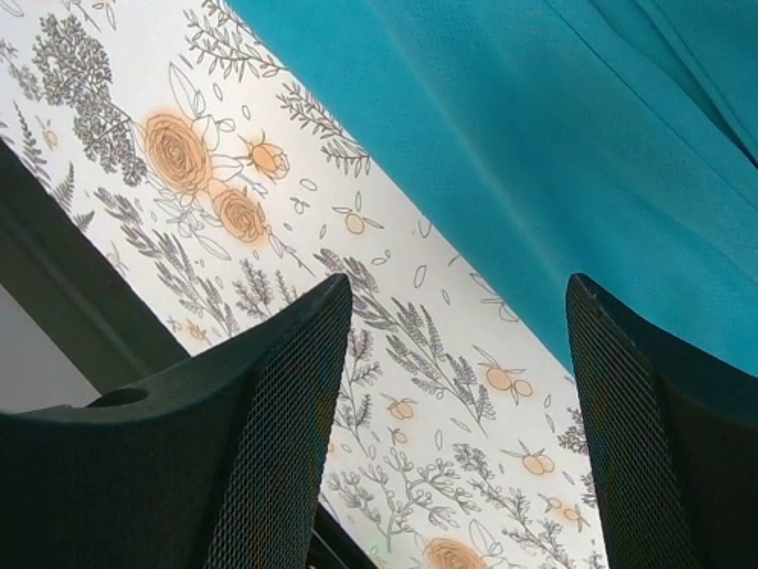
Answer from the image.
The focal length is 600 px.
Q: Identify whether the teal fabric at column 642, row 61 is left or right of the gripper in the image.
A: right
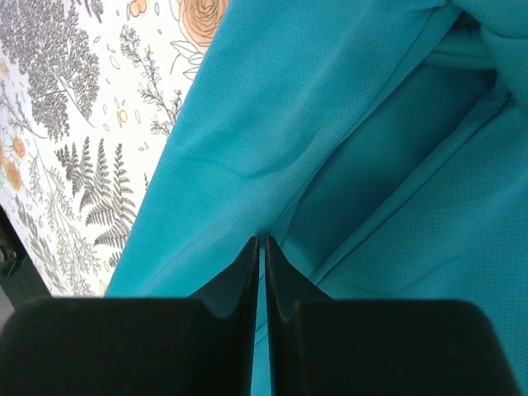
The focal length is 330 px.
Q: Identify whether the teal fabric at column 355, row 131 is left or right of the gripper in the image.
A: right
